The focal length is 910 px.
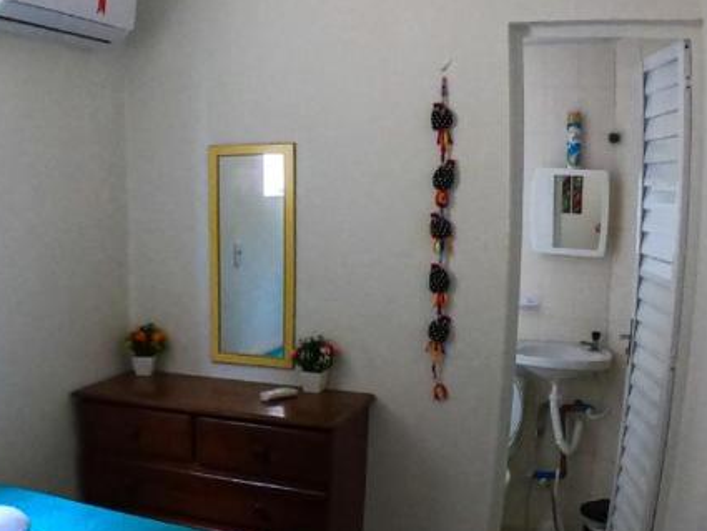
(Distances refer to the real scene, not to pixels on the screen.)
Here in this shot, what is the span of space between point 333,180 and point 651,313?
123 cm

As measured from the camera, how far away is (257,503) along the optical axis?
3.10 meters

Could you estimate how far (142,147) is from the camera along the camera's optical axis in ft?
11.8

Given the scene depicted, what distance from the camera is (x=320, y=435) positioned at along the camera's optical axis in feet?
9.95

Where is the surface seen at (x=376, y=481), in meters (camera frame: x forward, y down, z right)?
(3.45, 0.81, 0.08)

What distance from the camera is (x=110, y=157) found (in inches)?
139

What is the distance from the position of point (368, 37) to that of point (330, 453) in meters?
1.44

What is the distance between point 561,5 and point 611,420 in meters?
1.82

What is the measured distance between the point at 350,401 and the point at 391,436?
0.79 feet

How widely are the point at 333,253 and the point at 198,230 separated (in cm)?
55

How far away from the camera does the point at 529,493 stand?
4.28 metres

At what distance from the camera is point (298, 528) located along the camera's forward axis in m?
3.07

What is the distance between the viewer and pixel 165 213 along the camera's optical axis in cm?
360

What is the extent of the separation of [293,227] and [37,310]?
99cm

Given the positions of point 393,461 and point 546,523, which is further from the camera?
point 546,523

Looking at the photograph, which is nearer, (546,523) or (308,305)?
(308,305)

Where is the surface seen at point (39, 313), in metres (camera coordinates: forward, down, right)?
(3.13, 0.17, -1.12)

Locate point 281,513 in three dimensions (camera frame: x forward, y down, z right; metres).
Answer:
(3.08, 0.85, -0.24)

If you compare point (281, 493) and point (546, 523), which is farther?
point (546, 523)

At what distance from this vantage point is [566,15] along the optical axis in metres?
3.17

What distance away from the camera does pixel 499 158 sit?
3.24 m
